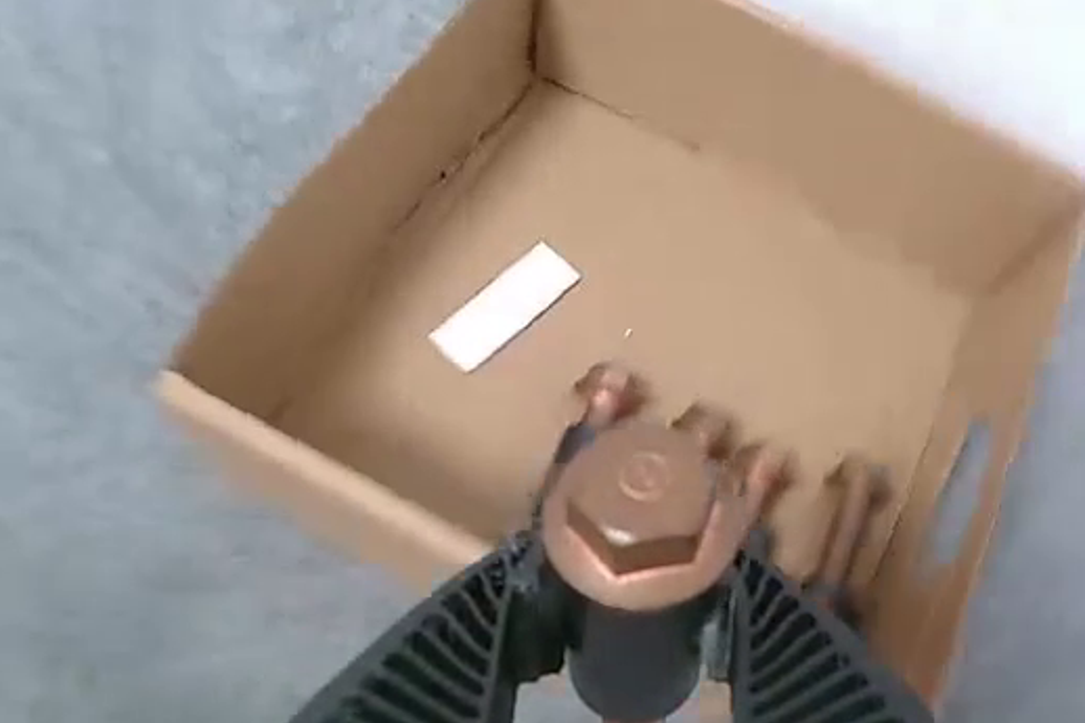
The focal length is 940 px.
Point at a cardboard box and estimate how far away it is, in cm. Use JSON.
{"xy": [813, 250], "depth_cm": 34.5}
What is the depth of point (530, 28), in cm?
32.3
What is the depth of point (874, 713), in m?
0.097
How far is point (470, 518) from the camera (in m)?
0.277
